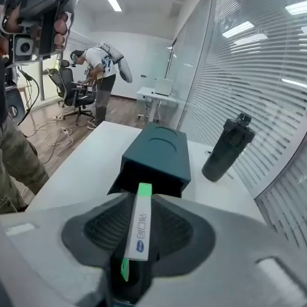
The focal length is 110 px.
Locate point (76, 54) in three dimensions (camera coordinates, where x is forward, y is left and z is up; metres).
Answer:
(0.936, 1.020, 1.349)

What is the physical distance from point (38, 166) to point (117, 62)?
172.7 centimetres

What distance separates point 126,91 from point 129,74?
8.144 feet

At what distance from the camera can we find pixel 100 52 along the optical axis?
1004 millimetres

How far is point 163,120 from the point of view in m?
2.270

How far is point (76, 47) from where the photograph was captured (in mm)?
2147

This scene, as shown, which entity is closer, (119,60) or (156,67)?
(119,60)

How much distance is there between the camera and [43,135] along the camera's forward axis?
1.261 meters

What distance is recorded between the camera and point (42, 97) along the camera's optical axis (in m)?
2.035

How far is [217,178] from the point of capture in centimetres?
32.4

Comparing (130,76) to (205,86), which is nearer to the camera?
(205,86)

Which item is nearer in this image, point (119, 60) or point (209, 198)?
point (209, 198)

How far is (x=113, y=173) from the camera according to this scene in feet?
0.843

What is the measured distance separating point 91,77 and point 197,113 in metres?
1.574

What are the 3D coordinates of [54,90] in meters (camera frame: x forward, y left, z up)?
(2.388, 3.182, 2.006)

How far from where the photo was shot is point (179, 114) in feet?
4.384

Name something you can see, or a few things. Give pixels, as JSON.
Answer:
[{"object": "package", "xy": [141, 230]}]
